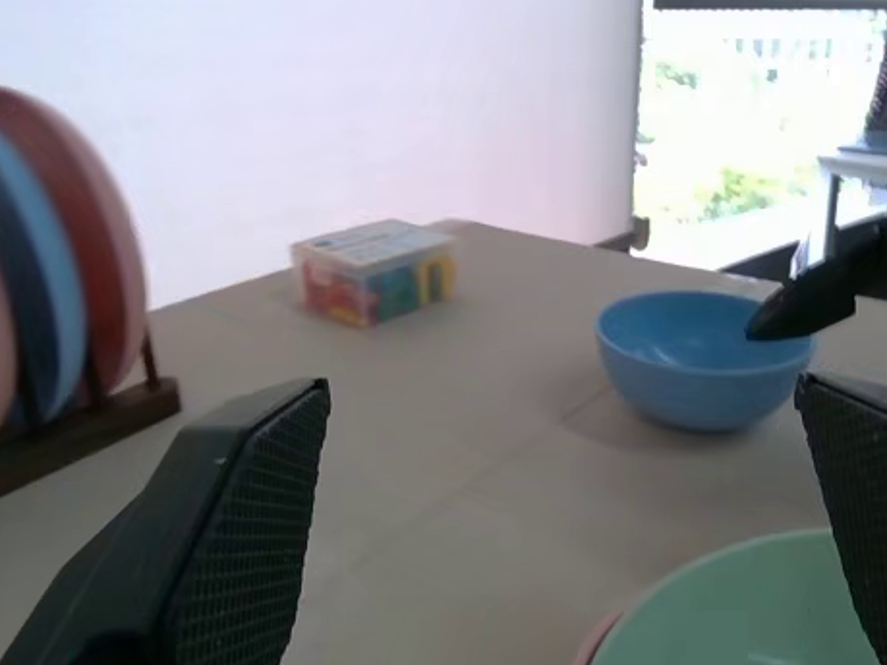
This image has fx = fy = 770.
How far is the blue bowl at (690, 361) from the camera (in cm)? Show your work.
Actual size ≈ 11.5 cm
Edges: (603, 361), (808, 361)
Size in pixels = 808 − 603 = 205 px
Distance from the camera = focal length × actual size ÷ size in pixels = 770 × 11.5 ÷ 205 = 43.2 cm
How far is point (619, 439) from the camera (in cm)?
45.4
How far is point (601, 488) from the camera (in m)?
0.409
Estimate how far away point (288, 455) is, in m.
0.086
